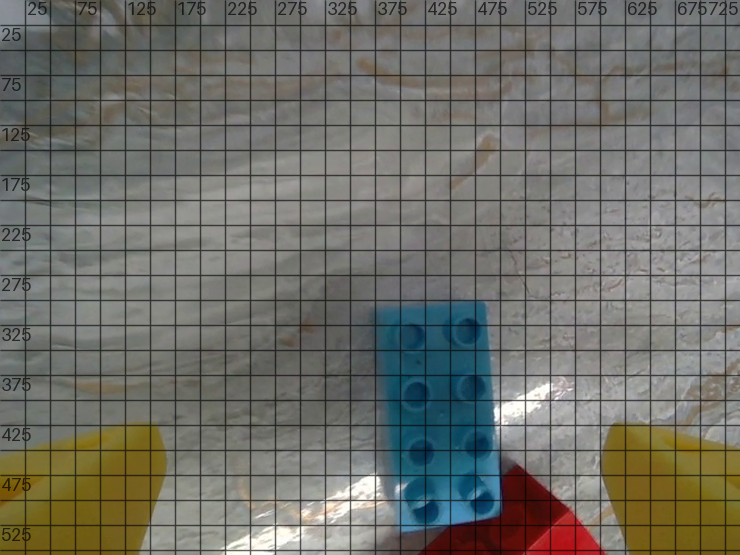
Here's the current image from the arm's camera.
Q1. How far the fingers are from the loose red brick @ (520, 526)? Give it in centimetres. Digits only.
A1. 6.6

